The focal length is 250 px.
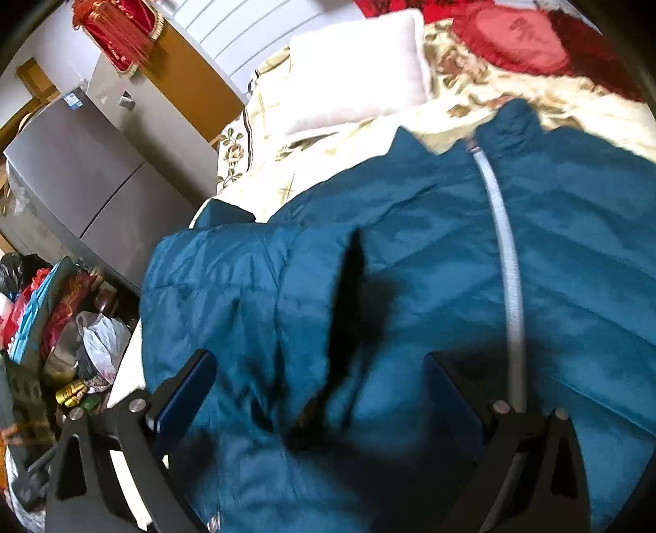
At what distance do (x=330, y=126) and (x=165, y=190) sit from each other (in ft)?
3.307

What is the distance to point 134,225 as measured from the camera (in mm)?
936

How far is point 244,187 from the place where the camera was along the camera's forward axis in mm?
556

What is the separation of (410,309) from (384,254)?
53 millimetres

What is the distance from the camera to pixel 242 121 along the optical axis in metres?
0.671

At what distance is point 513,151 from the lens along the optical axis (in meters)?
0.148

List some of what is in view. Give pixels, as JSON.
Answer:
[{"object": "grey fridge", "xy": [82, 185]}]

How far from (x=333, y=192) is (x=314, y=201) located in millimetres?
26

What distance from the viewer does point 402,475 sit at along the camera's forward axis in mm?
92

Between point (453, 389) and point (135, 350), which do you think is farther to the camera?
point (135, 350)

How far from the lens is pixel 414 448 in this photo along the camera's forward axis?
0.099 m

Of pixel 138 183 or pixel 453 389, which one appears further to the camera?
pixel 138 183

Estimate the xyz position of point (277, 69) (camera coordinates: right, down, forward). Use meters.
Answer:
(-0.127, -0.681, 0.593)

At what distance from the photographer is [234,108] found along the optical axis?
0.882 metres

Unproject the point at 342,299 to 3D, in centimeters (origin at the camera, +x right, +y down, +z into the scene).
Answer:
(1.9, 1.4, 18.2)

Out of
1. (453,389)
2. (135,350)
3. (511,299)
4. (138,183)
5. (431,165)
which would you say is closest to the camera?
(453,389)

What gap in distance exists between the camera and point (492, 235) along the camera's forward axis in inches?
5.64

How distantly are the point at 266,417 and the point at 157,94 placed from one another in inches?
61.12
